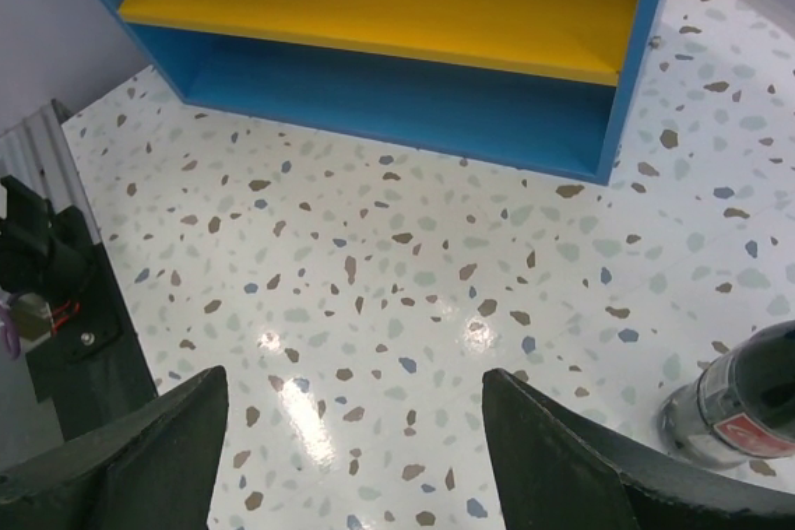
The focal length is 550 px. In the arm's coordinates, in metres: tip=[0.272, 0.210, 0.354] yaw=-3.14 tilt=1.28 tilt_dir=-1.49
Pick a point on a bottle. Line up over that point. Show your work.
Bottle: at (728, 418)
Where the gripper would land: (461, 487)
Error right in the picture ≈ 0.157 m
Error up in the picture ≈ 0.020 m
Picture right, in the arm's axes = (cos(yaw), sin(yaw)) = (cos(-3.14), sin(-3.14)) = (-1.000, -0.002)
Picture up, in the arm's axes = (-sin(yaw), cos(yaw)) = (0.002, -1.000)
Move = error right × picture right + error up × picture up = 0.157 × (-1.000, -0.002) + 0.020 × (0.002, -1.000) = (-0.157, -0.020) m
Goal = tip + move = (0.272, 0.210) + (-0.157, -0.020) = (0.115, 0.190) m
Distance to move = √((-0.157)² + (-0.020)²) = 0.158 m
Lined up to begin with (within 0.02 m)? 0.158 ≥ 0.02, so no
